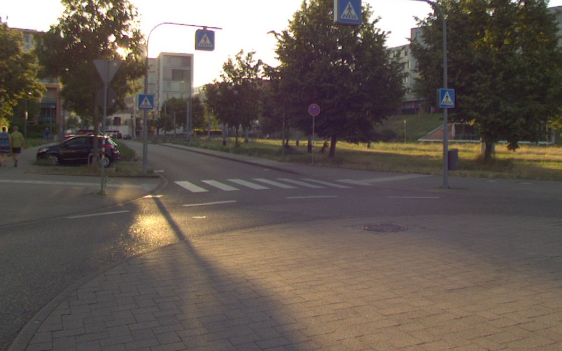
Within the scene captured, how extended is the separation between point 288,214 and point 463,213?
148 inches

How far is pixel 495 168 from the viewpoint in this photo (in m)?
23.7

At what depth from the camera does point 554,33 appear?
21843mm

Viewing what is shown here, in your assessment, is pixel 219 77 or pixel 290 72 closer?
pixel 290 72

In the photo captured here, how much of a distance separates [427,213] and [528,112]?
40.4ft

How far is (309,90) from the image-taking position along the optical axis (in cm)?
2812

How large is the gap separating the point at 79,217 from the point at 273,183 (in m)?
9.22

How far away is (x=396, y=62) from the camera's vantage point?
95.5 ft

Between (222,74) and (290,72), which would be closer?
(290,72)

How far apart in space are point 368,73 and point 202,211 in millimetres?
17866

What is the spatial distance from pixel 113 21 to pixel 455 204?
45.4 feet

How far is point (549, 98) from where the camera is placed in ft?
70.5

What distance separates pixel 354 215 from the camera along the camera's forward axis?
448 inches

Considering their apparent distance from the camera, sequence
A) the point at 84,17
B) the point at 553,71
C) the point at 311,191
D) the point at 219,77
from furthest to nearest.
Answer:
the point at 219,77 → the point at 553,71 → the point at 84,17 → the point at 311,191

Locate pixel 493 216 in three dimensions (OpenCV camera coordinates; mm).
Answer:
(4261, 790, 10816)

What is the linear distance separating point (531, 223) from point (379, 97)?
1942 centimetres

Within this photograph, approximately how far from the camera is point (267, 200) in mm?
14759

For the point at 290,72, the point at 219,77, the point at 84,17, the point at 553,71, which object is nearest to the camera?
the point at 84,17

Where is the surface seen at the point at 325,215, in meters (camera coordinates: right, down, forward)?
(0.97, 0.81, 11.59)

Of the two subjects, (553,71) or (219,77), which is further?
(219,77)

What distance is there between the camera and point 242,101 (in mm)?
45977

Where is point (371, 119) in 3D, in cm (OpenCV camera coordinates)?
(477, -286, 2793)

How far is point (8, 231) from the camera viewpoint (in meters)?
10.1
